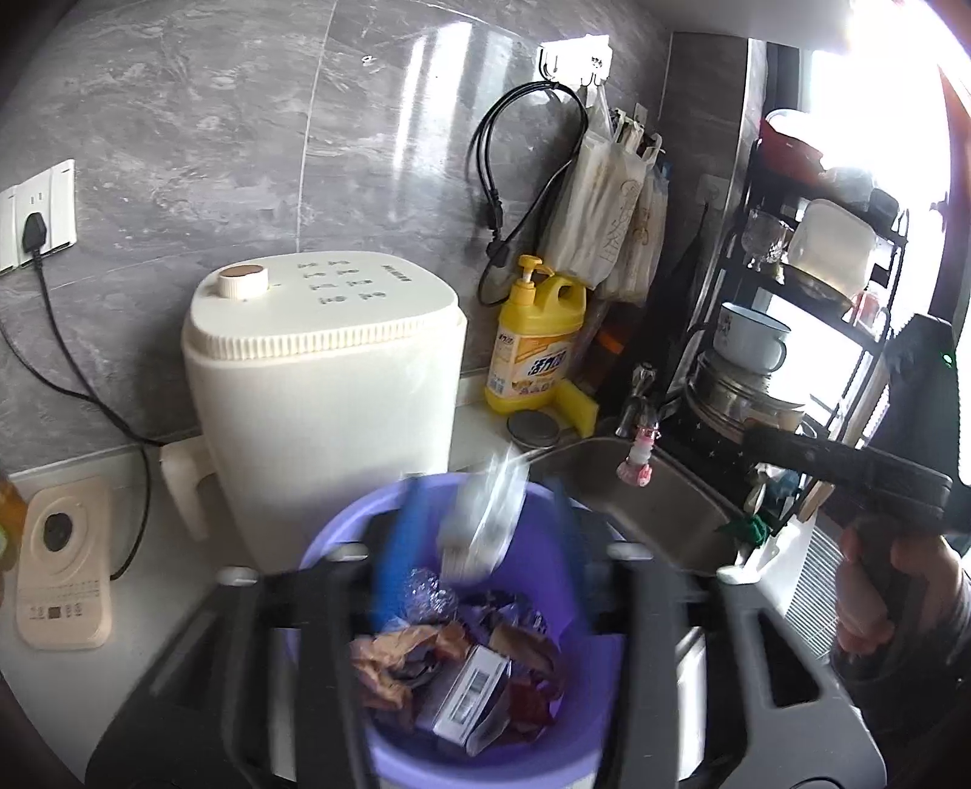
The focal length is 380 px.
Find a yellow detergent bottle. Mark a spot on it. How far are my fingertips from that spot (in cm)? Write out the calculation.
Where the fingertips would meet: at (482, 487), depth ≈ 13.1 cm
Yellow detergent bottle: at (537, 346), depth ≈ 51.8 cm
Ahead = object depth - fingertip depth = 51.8 - 13.1 = 38.7 cm
Right of the fingertips ≈ 7.7 cm
Down from the fingertips ≈ -9.6 cm
Straight-line distance = √(ahead² + right² + down²) = √(38.7² + 7.7² + (-9.6)²) = 40.6 cm
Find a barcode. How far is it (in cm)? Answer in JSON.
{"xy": [470, 692], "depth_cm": 15.7}
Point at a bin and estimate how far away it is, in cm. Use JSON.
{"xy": [546, 567], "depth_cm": 24.1}
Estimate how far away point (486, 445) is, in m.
0.515
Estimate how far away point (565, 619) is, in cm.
22.7
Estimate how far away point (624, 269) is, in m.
0.541
